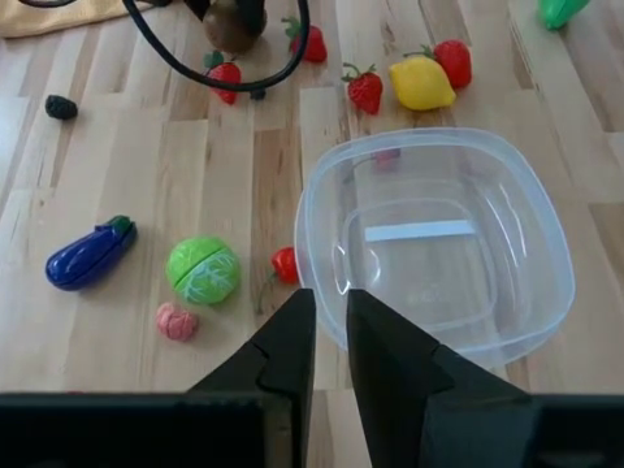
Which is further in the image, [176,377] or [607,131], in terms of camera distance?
[607,131]

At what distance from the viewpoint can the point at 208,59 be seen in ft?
1.397

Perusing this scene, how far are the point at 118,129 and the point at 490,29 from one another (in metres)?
0.380

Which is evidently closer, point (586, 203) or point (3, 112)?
point (586, 203)

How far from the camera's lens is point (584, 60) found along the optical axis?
0.404 meters

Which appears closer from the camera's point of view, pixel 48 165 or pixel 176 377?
pixel 176 377

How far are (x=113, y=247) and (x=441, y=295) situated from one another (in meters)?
0.248

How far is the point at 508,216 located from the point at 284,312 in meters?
0.294

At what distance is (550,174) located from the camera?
35.0cm

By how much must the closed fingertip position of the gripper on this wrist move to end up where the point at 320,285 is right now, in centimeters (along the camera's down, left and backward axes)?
(1.8, 0.1, -20.5)

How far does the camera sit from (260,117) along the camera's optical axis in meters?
0.391

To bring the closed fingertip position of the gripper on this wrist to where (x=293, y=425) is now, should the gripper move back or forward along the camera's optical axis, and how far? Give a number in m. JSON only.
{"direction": "back", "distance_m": 0.057}

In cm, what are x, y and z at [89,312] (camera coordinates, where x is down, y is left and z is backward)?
(6.0, 17.0, -31.3)

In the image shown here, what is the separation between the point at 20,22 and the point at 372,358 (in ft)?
1.885

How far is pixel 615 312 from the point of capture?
297mm

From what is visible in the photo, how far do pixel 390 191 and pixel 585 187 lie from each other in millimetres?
156

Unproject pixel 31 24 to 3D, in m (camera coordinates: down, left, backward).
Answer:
(-0.238, 0.317, -0.464)

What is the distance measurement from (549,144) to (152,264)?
34.4 centimetres

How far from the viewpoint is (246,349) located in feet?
0.235

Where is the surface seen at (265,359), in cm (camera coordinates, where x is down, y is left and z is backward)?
(2.0, 0.8, -6.8)

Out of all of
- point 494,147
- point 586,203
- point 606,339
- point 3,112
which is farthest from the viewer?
point 3,112

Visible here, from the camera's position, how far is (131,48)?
0.441 metres

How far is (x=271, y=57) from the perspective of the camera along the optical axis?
425 millimetres

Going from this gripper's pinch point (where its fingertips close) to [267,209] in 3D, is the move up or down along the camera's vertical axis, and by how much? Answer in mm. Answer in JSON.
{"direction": "up", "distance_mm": 40}

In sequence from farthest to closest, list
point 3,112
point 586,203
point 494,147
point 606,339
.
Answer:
point 3,112, point 494,147, point 586,203, point 606,339

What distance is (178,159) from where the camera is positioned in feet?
1.224

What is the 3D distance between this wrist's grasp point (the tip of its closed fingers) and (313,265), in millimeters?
213
